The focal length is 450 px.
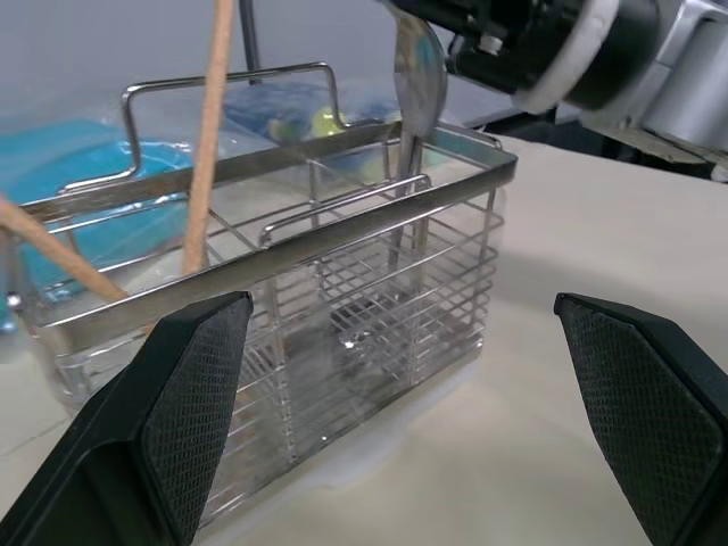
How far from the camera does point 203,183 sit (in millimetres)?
190

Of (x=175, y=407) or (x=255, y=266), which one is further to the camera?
(x=255, y=266)

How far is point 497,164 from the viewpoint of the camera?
202 millimetres

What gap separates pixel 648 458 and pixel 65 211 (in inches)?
7.71

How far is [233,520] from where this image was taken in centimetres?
20.9

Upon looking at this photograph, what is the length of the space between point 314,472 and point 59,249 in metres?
0.155

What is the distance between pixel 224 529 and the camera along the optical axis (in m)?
0.206

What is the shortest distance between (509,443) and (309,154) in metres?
0.187

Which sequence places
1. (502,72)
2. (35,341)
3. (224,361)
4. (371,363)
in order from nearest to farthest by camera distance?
(224,361)
(35,341)
(502,72)
(371,363)

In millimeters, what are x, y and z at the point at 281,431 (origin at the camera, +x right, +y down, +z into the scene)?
(-42, 81, 228)

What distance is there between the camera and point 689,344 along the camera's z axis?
70mm

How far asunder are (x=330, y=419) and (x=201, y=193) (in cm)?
13.4

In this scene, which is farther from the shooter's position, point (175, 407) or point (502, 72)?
point (502, 72)

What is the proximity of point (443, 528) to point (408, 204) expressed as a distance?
0.151 metres

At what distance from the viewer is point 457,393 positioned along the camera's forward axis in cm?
27.4

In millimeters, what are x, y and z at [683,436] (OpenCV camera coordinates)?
(45, 23, 62)

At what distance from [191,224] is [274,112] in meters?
0.416

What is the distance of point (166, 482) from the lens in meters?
0.061

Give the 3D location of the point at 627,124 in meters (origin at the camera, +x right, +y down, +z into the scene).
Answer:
(0.108, -0.062, 0.182)

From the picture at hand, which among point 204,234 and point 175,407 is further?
point 204,234

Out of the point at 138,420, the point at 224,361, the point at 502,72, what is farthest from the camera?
the point at 502,72

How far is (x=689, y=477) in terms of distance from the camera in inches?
2.37

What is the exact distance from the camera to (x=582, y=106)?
7.66 inches
